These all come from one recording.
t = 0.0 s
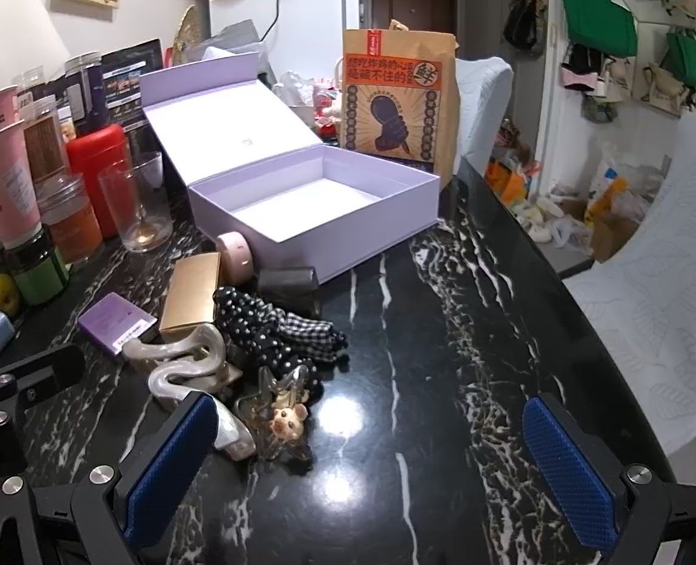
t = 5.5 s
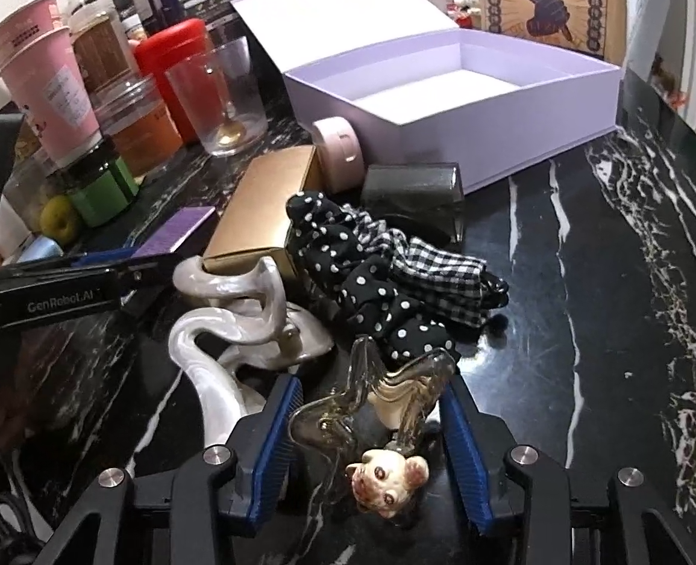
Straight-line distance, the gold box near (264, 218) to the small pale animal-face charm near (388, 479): 13.4 centimetres.
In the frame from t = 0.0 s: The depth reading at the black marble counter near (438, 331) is 28.6 centimetres.
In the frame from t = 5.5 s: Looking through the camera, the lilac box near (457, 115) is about 17.8 centimetres away.
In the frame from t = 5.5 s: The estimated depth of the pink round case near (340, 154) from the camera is 21.2 centimetres.
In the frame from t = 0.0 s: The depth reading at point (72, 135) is 42.4 centimetres.
